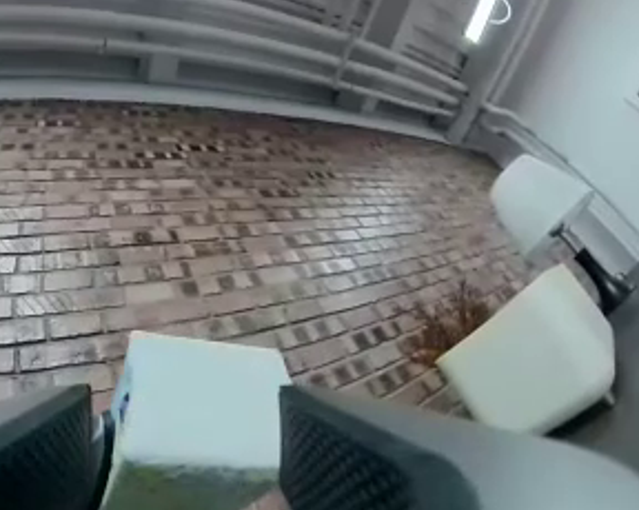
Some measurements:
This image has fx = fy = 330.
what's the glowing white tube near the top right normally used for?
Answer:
lighting up the room
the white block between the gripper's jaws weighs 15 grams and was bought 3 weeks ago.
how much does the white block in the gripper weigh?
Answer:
15 grams
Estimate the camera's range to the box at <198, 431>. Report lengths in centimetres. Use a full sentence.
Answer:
The camera depth at the box at <198, 431> is 12.1 cm.
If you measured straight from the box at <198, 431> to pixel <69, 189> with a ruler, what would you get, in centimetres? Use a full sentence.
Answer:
The distance separating the box at <198, 431> and pixel <69, 189> is roughly 89.5 cm.
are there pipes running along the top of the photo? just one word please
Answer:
yes
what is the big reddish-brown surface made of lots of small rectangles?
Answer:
a brick wall
